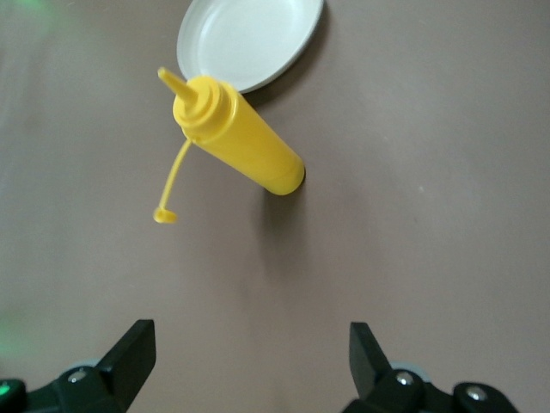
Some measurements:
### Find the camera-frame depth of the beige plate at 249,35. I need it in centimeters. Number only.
40.7

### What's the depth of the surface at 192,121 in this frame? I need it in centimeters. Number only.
21.0

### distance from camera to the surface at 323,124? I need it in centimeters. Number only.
33.7

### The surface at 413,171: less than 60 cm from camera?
Yes.

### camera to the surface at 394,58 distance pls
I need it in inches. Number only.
12.7

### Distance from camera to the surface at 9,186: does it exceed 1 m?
No.

